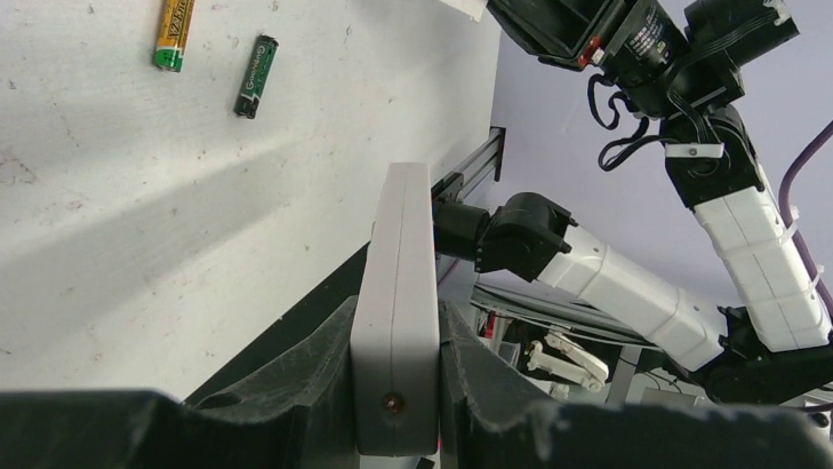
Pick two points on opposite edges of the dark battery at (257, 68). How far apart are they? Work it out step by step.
Physical span ≈ 4.3 cm
Edges: (243, 115), (268, 37)
Span in the image = √((268 - 243)² + (115 - 37)²) = 82 px
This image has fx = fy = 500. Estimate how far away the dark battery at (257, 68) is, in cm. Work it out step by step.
Distance = focal length · physical span / span in the image = 500 · 4.3 / 82 = 26.2 cm
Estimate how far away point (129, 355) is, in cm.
23.0
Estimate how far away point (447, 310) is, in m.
0.13
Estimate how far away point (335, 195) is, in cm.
37.2
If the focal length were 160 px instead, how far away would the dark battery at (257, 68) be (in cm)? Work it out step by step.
Distance = focal length · physical span / span in the image = 160 · 4.3 / 82 = 8.4 cm
